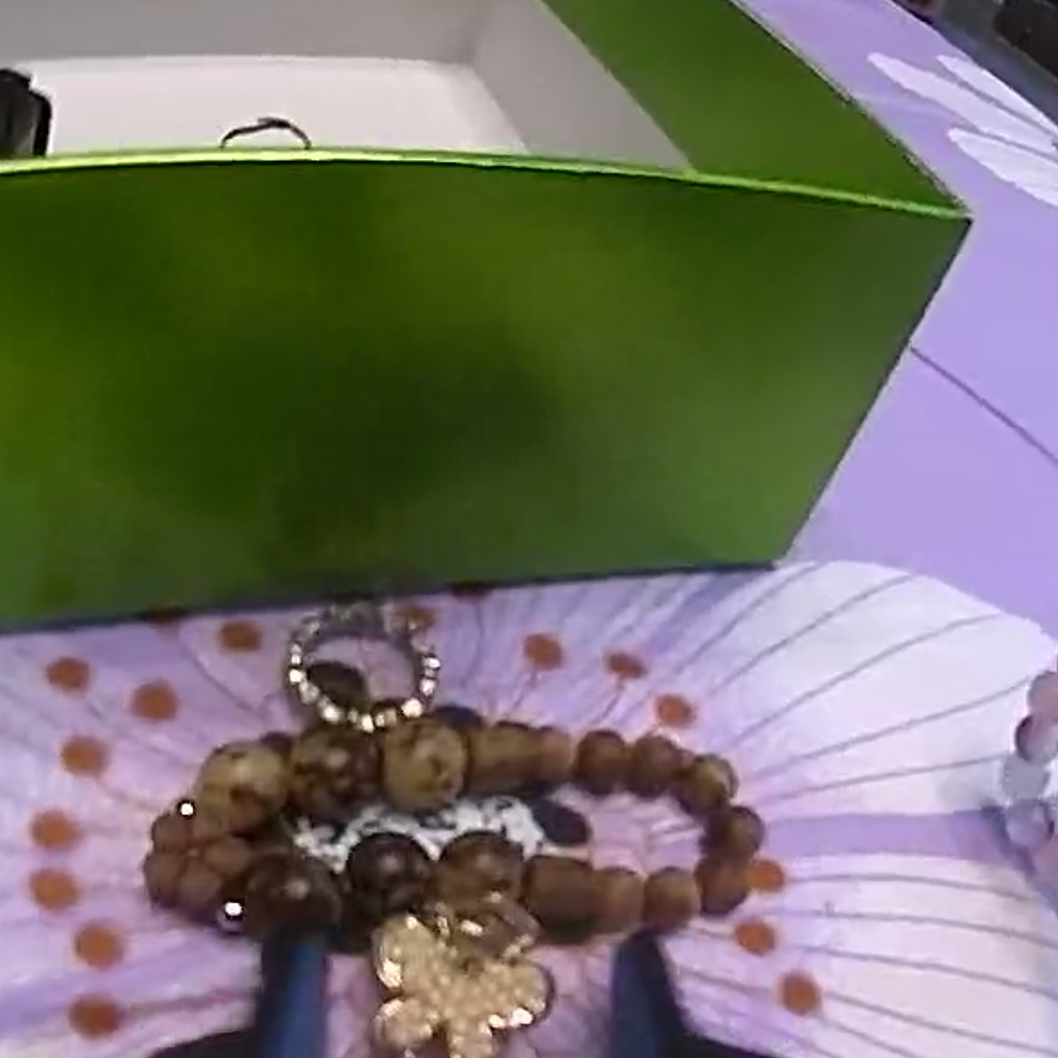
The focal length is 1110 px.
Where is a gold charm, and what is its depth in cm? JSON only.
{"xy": [458, 977], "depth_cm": 12.3}
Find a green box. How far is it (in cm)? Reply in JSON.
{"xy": [78, 383], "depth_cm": 11.8}
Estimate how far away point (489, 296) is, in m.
0.125
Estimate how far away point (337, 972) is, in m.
0.131
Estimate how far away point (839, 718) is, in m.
0.173
